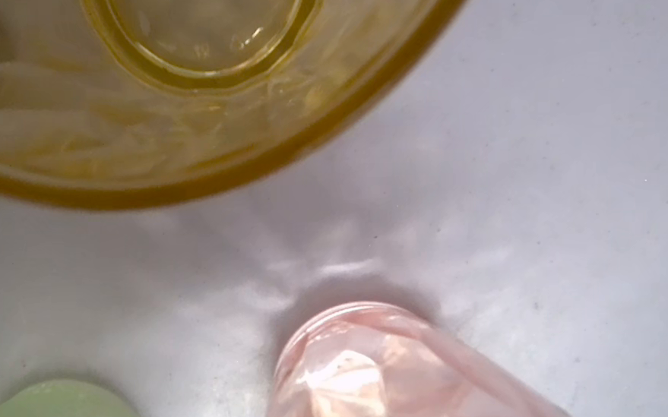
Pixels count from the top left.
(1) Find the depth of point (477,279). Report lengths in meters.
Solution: 0.150
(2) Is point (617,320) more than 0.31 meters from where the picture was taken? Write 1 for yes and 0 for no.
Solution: 0
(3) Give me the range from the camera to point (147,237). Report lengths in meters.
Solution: 0.138
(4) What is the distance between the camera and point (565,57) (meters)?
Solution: 0.142
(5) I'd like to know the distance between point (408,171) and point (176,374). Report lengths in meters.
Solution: 0.086
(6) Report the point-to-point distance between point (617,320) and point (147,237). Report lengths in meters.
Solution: 0.132
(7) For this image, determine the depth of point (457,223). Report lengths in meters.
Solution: 0.147
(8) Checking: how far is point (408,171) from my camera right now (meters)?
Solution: 0.143
